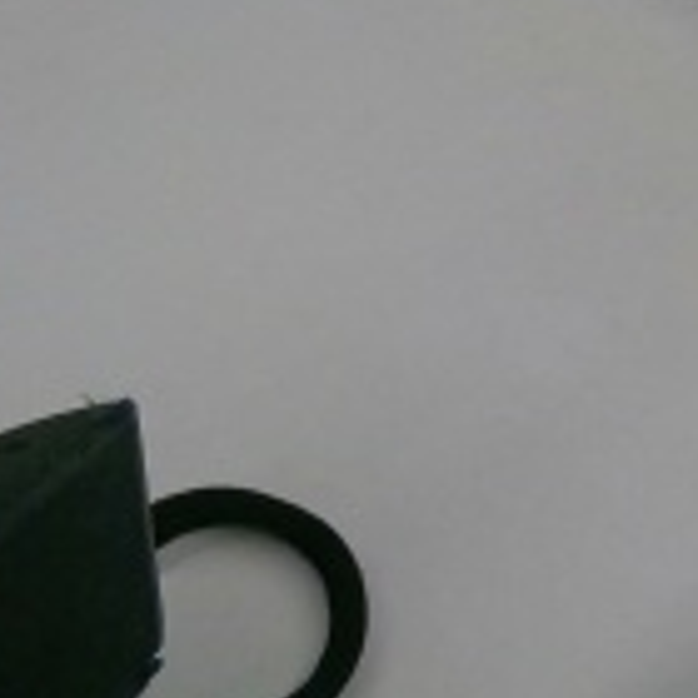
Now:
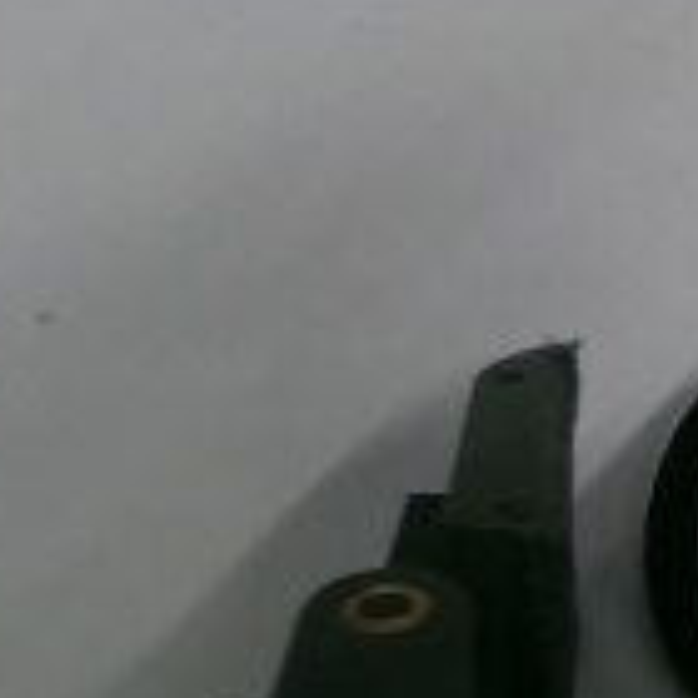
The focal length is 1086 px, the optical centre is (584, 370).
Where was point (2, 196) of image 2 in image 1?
out of view
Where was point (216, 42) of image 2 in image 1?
out of view
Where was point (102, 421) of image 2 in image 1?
out of view
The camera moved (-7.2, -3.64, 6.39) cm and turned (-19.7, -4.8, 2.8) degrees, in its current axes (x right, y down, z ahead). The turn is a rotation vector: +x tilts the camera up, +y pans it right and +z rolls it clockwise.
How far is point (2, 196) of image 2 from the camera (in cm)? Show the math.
Same point in image 1: out of view, so can't triangulate
Depth ≈ 12.6 cm
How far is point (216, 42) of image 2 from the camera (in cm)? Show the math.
Same point in image 1: out of view, so can't triangulate
Depth ≈ 13.6 cm
